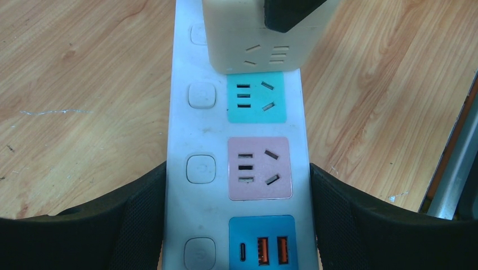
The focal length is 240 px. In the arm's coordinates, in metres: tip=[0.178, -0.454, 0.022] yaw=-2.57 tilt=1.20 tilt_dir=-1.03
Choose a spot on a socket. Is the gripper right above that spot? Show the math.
Socket: at (259, 156)
Where the gripper would land: (242, 167)
Error right in the picture ≈ 0.007 m
Error up in the picture ≈ 0.002 m
Picture right, in the arm's axes = (cos(yaw), sin(yaw)) = (cos(-2.57), sin(-2.57)) = (-0.841, -0.541)
Picture up, in the arm's axes = (-sin(yaw), cos(yaw)) = (0.541, -0.841)
Move = error right · picture right + error up · picture up = 0.007 · (-0.841, -0.541) + 0.002 · (0.541, -0.841) = (-0.005, -0.005) m
Target = tip + move = (0.178, -0.454) + (-0.005, -0.005) = (0.173, -0.459) m
Distance to move = √((-0.005)² + (-0.005)²) = 0.007 m
Lined up (within 0.02 m)? 0.007 < 0.02, so yes
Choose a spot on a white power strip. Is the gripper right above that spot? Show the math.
White power strip: at (236, 179)
Where the gripper would land: (242, 167)
Error right in the picture ≈ -0.004 m
Error up in the picture ≈ -0.010 m
Picture right, in the arm's axes = (cos(yaw), sin(yaw)) = (cos(-2.57), sin(-2.57)) = (-0.841, -0.541)
Picture up, in the arm's axes = (-sin(yaw), cos(yaw)) = (0.541, -0.841)
Move = error right · picture right + error up · picture up = -0.004 · (-0.841, -0.541) + (-0.010) · (0.541, -0.841) = (-0.002, 0.011) m
Target = tip + move = (0.178, -0.454) + (-0.002, 0.011) = (0.176, -0.443) m
Distance to move = √((-0.002)² + 0.011²) = 0.011 m
Lined up (within 0.02 m)? 0.011 < 0.02, so yes
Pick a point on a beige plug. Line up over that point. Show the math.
Beige plug: at (249, 49)
Where the gripper would land: (242, 167)
Error right in the picture ≈ -0.001 m
Error up in the picture ≈ 0.050 m
Picture right, in the arm's axes = (cos(yaw), sin(yaw)) = (cos(-2.57), sin(-2.57)) = (-0.841, -0.541)
Picture up, in the arm's axes = (-sin(yaw), cos(yaw)) = (0.541, -0.841)
Move = error right · picture right + error up · picture up = -0.001 · (-0.841, -0.541) + 0.050 · (0.541, -0.841) = (0.028, -0.042) m
Target = tip + move = (0.178, -0.454) + (0.028, -0.042) = (0.206, -0.496) m
Distance to move = √(0.028² + (-0.042)²) = 0.050 m
Lined up to begin with (within 0.02 m)? 0.050 ≥ 0.02, so no
